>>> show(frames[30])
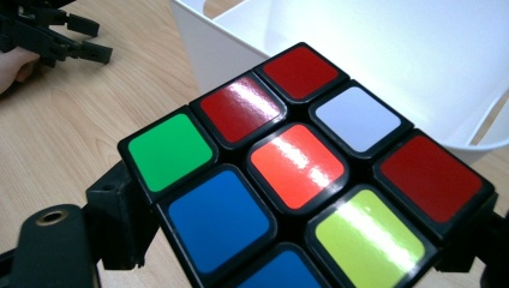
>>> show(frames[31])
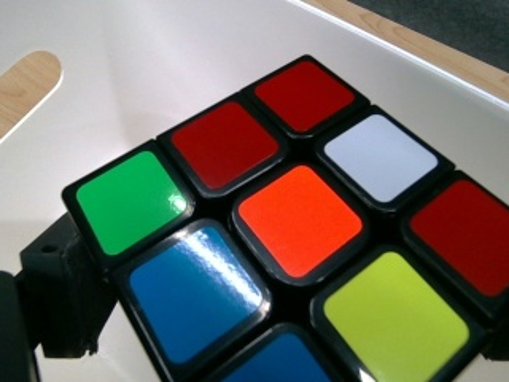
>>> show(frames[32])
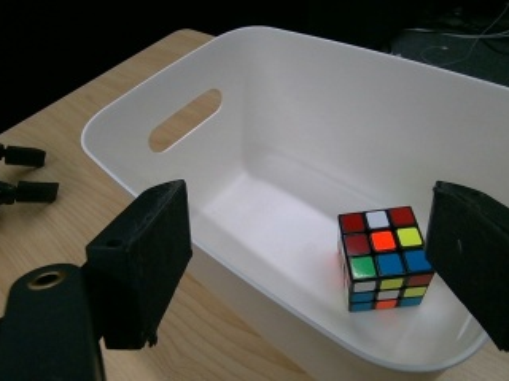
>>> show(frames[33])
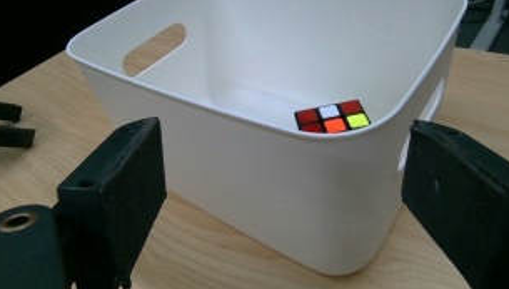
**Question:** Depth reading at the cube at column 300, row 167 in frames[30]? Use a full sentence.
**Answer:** The z-distance from the camera to the cube at column 300, row 167 in frames[30] is 69 mm.

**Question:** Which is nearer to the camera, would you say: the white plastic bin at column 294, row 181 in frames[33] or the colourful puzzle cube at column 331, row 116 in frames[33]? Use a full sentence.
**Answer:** Comparing the white plastic bin at column 294, row 181 in frames[33] and the colourful puzzle cube at column 331, row 116 in frames[33], the smaller distance from the camera belongs to the white plastic bin.

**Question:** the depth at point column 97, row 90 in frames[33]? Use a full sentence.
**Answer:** Point column 97, row 90 in frames[33] sits 271 mm from the camera.

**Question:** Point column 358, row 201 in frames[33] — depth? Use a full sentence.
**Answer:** Point column 358, row 201 in frames[33] appears at a camera distance of 190 mm.

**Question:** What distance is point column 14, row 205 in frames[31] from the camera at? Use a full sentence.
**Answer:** By my estimate, point column 14, row 205 in frames[31] is 201 mm from the camera.

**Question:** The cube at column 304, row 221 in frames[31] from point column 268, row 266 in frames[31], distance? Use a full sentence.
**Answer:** The Euclidean distance from the cube at column 304, row 221 in frames[31] to point column 268, row 266 in frames[31] measures 12 mm.

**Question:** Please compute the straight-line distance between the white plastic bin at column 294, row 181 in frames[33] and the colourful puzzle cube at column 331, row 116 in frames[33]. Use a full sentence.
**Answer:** The direct distance between the white plastic bin at column 294, row 181 in frames[33] and the colourful puzzle cube at column 331, row 116 in frames[33] works out to 122 mm.

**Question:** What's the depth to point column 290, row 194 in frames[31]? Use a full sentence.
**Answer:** Point column 290, row 194 in frames[31] lies at roughly 72 mm from the camera.

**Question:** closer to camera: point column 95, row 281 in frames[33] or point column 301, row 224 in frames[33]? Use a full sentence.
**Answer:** Point column 95, row 281 in frames[33] and point column 301, row 224 in frames[33] differ in depth, and the closer of them is point column 95, row 281 in frames[33].

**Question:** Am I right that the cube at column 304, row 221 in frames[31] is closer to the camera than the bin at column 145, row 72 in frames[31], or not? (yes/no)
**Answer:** Yes.

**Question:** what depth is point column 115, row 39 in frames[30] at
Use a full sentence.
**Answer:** Seen from the camera, point column 115, row 39 in frames[30] lies at a depth of 414 mm.

